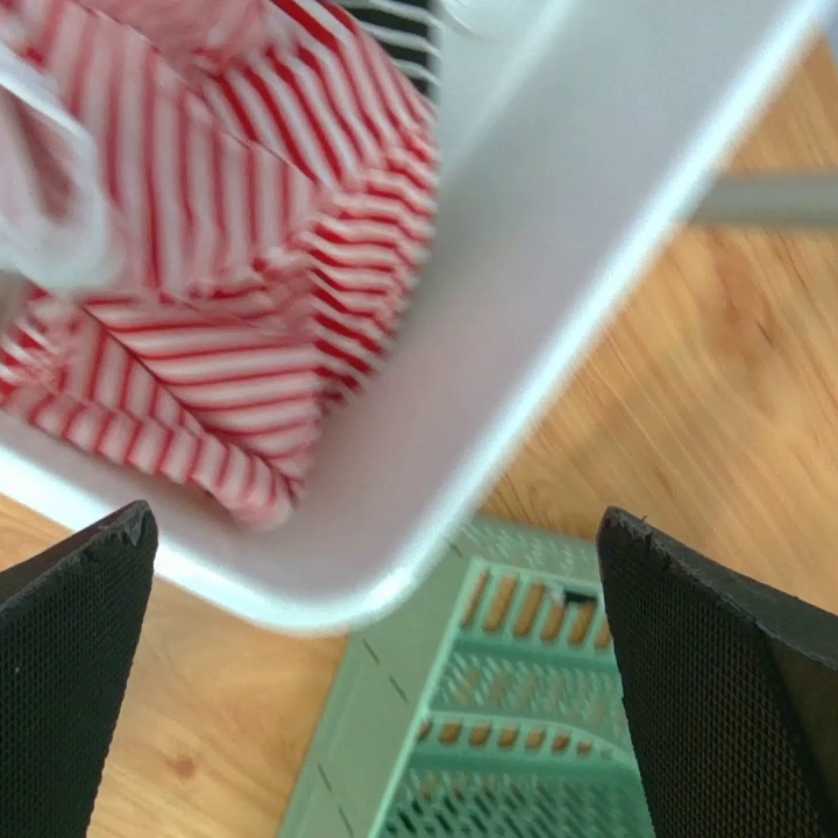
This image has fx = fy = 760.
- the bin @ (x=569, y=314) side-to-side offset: 0.063 meters right.
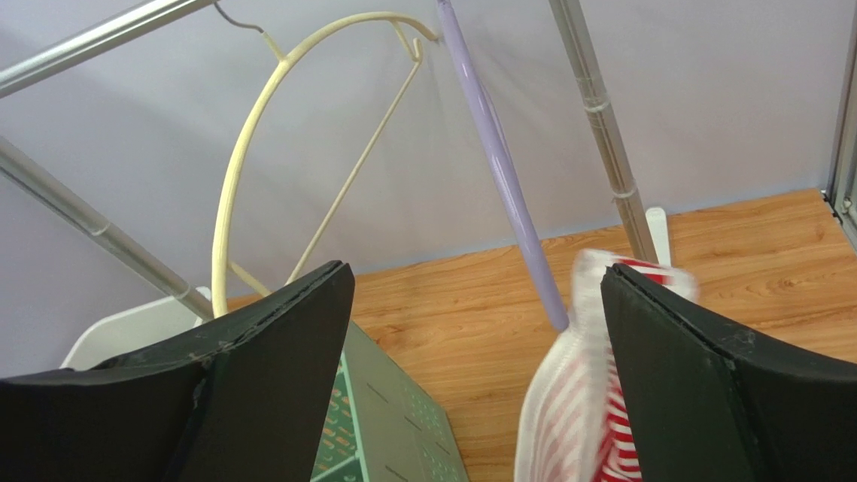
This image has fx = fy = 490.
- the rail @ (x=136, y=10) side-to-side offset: 0.253 meters left.
